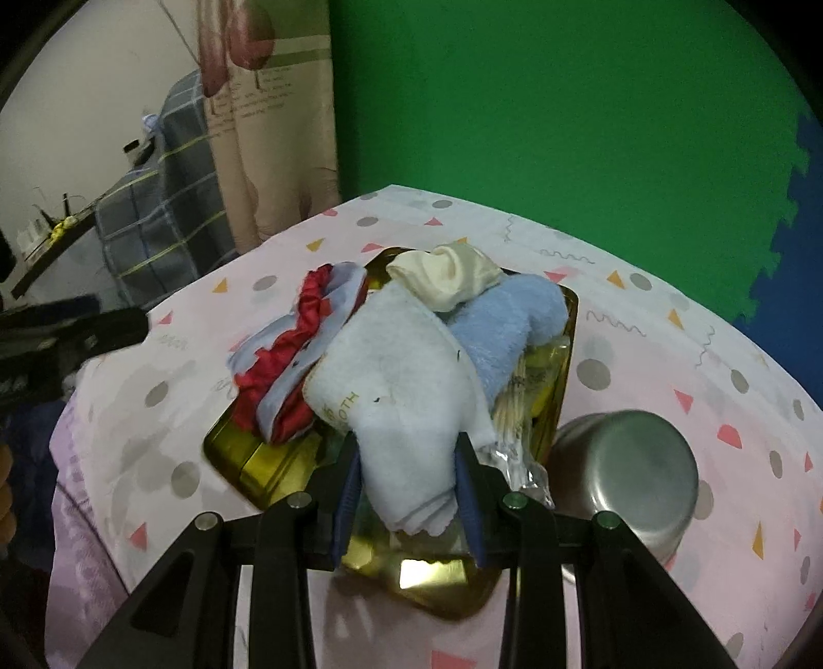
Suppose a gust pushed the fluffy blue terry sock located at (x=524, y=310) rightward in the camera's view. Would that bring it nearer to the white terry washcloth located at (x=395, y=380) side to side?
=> no
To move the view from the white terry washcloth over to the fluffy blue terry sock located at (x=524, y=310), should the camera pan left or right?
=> right
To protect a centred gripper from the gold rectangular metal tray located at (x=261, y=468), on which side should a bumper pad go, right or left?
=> left
